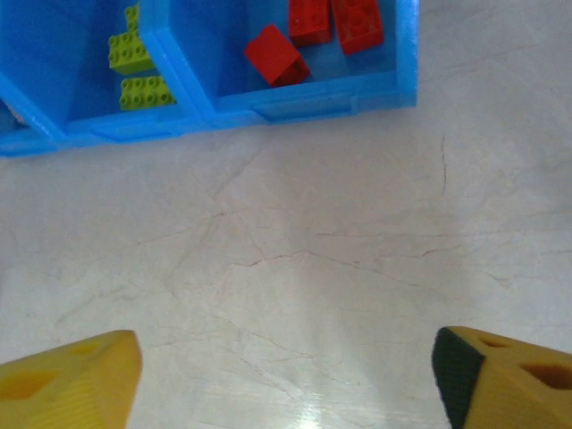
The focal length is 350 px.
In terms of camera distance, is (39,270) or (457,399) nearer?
(457,399)

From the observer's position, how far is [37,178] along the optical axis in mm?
399

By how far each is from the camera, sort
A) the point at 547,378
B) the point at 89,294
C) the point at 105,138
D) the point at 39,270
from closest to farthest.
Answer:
the point at 547,378 → the point at 105,138 → the point at 89,294 → the point at 39,270

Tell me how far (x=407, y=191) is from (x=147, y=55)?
0.862 ft

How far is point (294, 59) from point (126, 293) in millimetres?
268

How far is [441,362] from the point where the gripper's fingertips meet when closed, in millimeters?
40

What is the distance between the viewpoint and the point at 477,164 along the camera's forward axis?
25.0 cm

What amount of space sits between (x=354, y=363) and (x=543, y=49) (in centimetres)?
26.3

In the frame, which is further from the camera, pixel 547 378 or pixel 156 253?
pixel 156 253

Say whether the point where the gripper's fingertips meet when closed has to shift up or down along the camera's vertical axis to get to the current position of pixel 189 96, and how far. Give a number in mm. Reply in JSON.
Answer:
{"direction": "up", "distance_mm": 119}

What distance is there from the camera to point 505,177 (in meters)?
0.244

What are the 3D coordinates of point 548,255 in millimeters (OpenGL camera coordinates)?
(179, -26, -233)

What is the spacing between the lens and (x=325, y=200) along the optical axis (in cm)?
28.6

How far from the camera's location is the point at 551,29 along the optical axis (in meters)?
0.240

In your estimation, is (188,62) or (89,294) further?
(89,294)

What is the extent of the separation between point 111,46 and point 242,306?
0.916ft

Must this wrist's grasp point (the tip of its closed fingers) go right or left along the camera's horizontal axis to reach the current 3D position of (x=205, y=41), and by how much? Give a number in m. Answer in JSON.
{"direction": "left", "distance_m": 0.056}

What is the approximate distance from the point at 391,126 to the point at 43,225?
382mm

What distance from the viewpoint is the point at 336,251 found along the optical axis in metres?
0.280

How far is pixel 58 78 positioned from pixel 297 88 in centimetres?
21.9

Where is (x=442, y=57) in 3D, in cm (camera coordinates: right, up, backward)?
(12.1, 11.9, -26.2)

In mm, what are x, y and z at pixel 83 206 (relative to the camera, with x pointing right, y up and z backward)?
(-212, 9, -373)

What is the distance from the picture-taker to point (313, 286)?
0.934 feet

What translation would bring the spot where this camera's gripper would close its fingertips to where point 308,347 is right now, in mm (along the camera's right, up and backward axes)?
(20, -71, -190)

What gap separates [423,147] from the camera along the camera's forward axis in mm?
263

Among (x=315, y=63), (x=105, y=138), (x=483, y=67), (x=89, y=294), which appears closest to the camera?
(x=483, y=67)

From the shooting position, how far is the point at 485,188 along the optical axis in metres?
0.248
